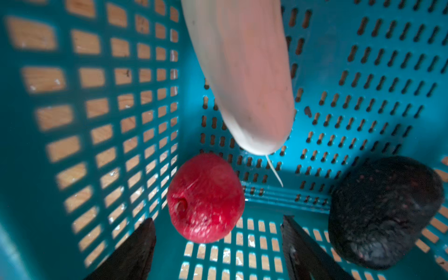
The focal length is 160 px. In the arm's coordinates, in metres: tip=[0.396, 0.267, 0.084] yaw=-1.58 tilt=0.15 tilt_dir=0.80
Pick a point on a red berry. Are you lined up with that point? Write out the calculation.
Red berry: at (206, 197)
Spot straight below the gripper: (217, 216)
Error right in the picture ≈ -0.008 m
Error up in the picture ≈ 0.010 m
Picture right, in the arm's axes = (cos(yaw), sin(yaw)) = (cos(-1.58), sin(-1.58)) = (-0.009, -1.000)
Picture up, in the arm's axes = (-sin(yaw), cos(yaw)) = (1.000, -0.009)
Move = error right · picture right + error up · picture up = -0.008 · (-0.009, -1.000) + 0.010 · (1.000, -0.009) = (0.010, 0.008) m
New position = tip + move = (0.396, 0.267) + (0.010, 0.008) = (0.406, 0.275) m
Length of the move = √(0.010² + 0.008²) = 0.013 m
Lined up (within 0.02 m)? 0.013 < 0.02, so yes
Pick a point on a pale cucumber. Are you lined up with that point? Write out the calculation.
Pale cucumber: at (244, 72)
Spot straight below the gripper: (217, 216)
Error right in the picture ≈ 0.013 m
Error up in the picture ≈ 0.080 m
Picture right, in the arm's axes = (cos(yaw), sin(yaw)) = (cos(-1.58), sin(-1.58)) = (-0.009, -1.000)
Picture up, in the arm's axes = (-sin(yaw), cos(yaw)) = (1.000, -0.009)
Move = error right · picture right + error up · picture up = 0.013 · (-0.009, -1.000) + 0.080 · (1.000, -0.009) = (0.080, -0.014) m
New position = tip + move = (0.396, 0.267) + (0.080, -0.014) = (0.476, 0.253) m
Length of the move = √(0.080² + (-0.014)²) = 0.081 m
Lined up (within 0.02 m)? 0.081 ≥ 0.02, so no
